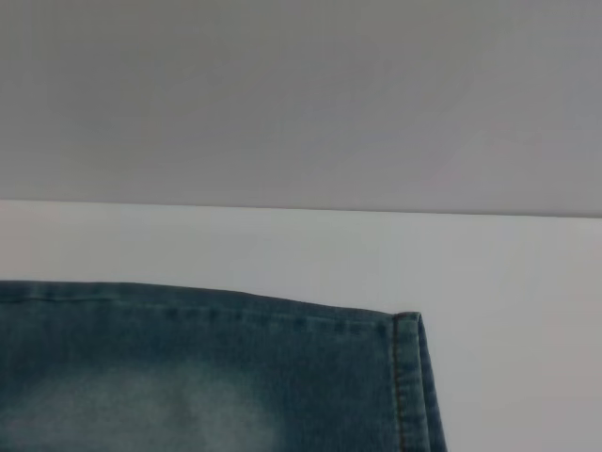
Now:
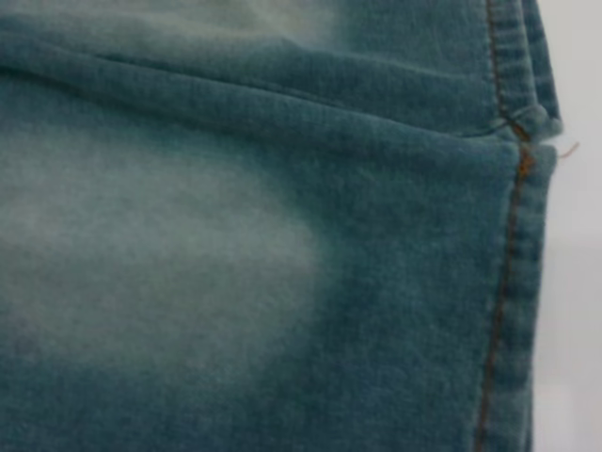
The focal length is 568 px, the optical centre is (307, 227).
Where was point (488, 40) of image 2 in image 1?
out of view
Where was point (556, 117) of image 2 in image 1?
out of view
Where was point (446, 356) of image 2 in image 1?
out of view
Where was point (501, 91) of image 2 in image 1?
out of view
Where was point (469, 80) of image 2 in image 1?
out of view
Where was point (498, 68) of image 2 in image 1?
out of view
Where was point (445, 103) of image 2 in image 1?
out of view
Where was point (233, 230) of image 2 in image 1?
out of view
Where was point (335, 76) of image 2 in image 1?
out of view
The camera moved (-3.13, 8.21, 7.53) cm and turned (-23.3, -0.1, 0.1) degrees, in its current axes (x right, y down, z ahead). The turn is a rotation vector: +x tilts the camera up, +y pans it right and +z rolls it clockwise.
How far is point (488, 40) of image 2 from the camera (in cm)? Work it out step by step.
Same point in image 1: out of view, so can't triangulate
Estimated depth: about 26.6 cm
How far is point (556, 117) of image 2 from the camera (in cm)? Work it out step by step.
Same point in image 1: out of view, so can't triangulate
Estimated depth: about 24.8 cm
